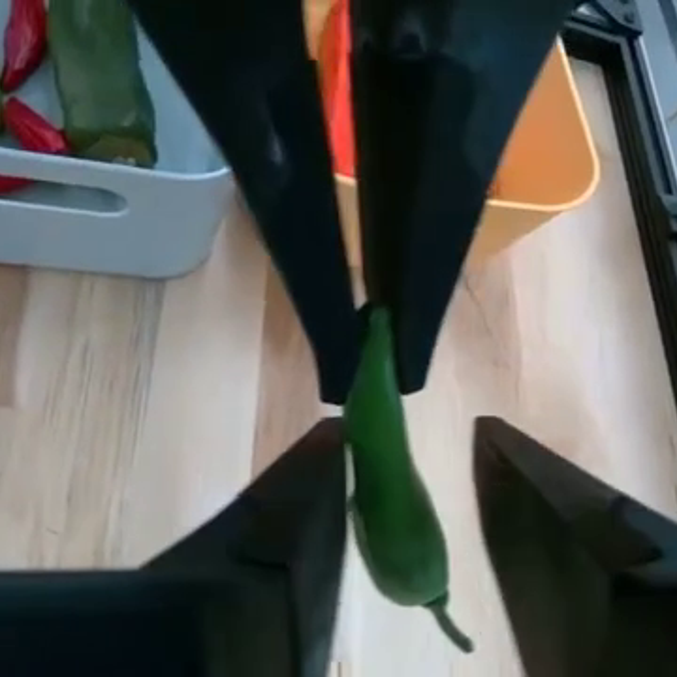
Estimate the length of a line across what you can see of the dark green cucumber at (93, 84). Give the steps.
Actual size ~ 3.5 cm
Opposite edges: (59, 91), (142, 76)
Apparent size = sqrt((142 - 59)**2 + (91 - 76)**2) = 84 px
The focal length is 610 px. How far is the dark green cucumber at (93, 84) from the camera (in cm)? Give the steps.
Distance from the camera = focal length * actual size / apparent size = 610 * 3.5 / 84 = 25.4 cm
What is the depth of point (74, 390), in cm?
23.6
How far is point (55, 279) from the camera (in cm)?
25.1
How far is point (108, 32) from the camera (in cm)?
27.2
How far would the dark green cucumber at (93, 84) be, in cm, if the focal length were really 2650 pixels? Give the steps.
Distance from the camera = focal length * actual size / apparent size = 2650 * 3.5 / 84 = 110.4 cm
